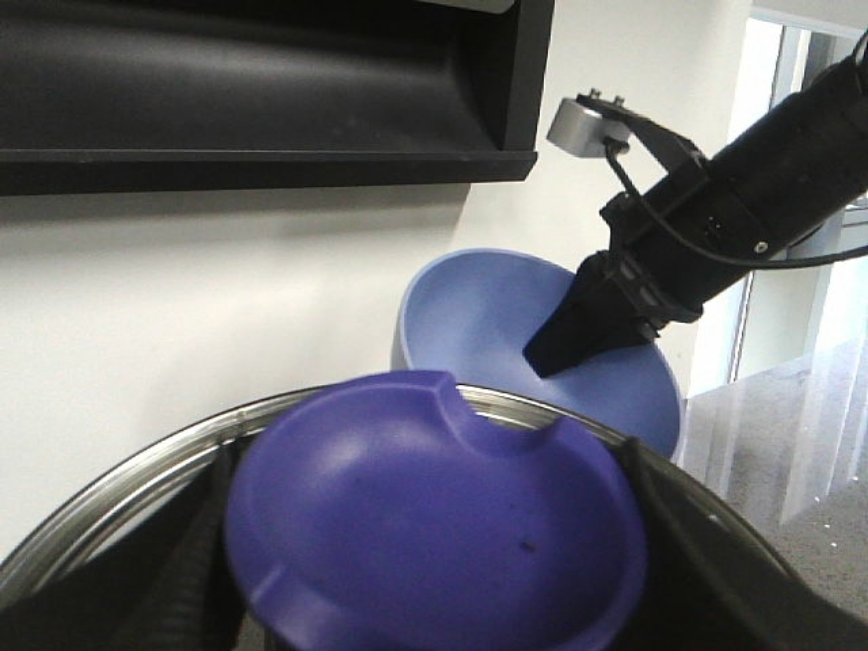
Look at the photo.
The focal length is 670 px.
Q1. Looking at the image, is the light blue bowl at <478, 304> situated on the gripper's left or right?
A1. The light blue bowl at <478, 304> lies to the gripper's right.

